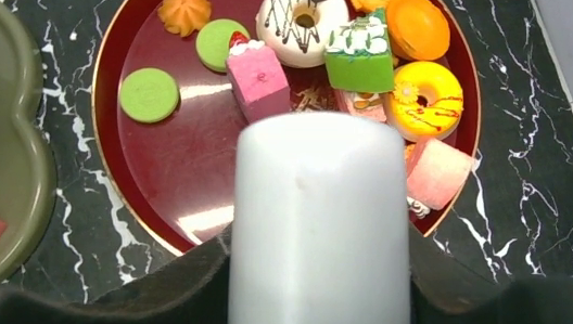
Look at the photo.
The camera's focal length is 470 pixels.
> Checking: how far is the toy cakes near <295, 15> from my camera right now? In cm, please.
Approx. 35.4 cm.
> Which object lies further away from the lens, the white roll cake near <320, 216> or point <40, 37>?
Point <40, 37>.
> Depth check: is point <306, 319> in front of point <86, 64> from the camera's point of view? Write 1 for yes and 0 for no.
1
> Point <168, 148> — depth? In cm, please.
Approx. 38.0 cm.
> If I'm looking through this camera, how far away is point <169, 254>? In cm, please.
Approx. 36.7 cm.
